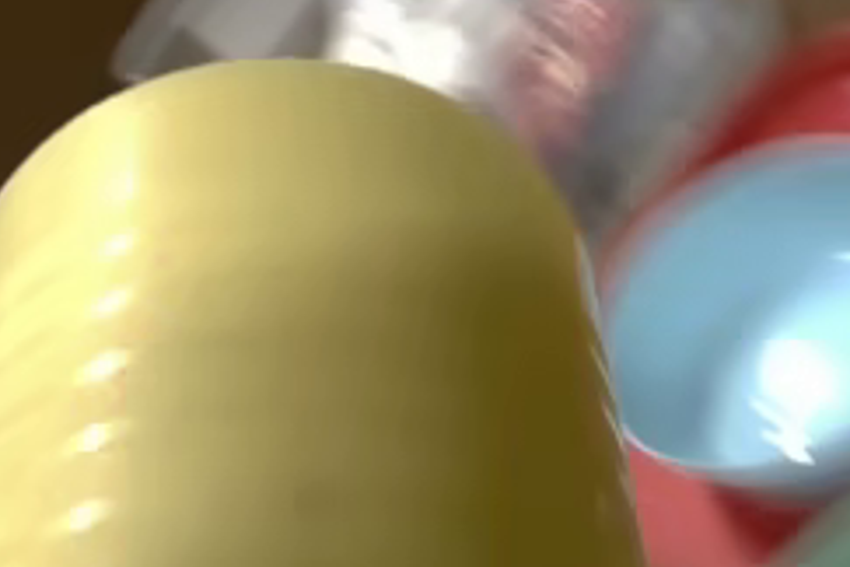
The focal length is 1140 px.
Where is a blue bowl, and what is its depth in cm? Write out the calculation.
Position in the image: (802, 292)
Opposite edges: (797, 141), (797, 498)
Apparent size = 498 − 141 = 357 px
Real size ≈ 11.6 cm
Distance from the camera = focal length × real size / apparent size = 1140 × 11.6 / 357 = 37.0 cm
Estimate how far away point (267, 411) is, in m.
0.08
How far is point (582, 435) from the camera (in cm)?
9.3
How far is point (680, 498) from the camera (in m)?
0.39
